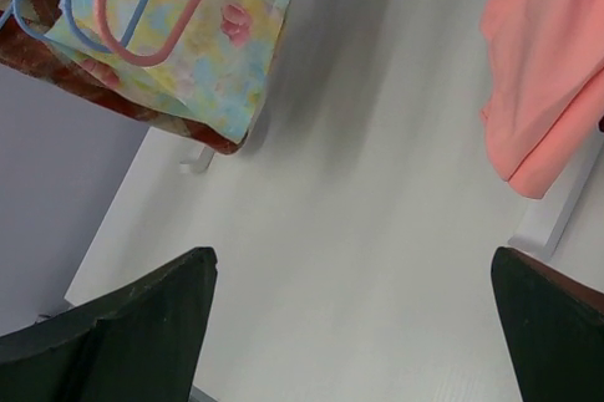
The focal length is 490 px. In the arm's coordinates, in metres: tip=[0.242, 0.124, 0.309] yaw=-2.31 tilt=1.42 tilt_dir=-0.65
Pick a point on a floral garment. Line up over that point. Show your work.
Floral garment: pixel (211, 81)
Where the gripper would land: (560, 384)
Gap right in the picture ≈ -0.203 m
Gap up in the picture ≈ 0.242 m
Picture right, in the arm's axes = (cos(yaw), sin(yaw)) = (cos(-2.31), sin(-2.31)) = (-0.674, -0.739)
Picture up, in the arm's axes = (-sin(yaw), cos(yaw)) = (0.739, -0.674)
Move = gap right · picture right + gap up · picture up = -0.203 · (-0.674, -0.739) + 0.242 · (0.739, -0.674) = (0.316, -0.013) m
Target = tip + move = (0.242, 0.124) + (0.316, -0.013) = (0.558, 0.111) m
Distance to move = √(0.316² + (-0.013)²) = 0.316 m
Lined up to begin with (within 0.02 m)? 0.316 ≥ 0.02, so no
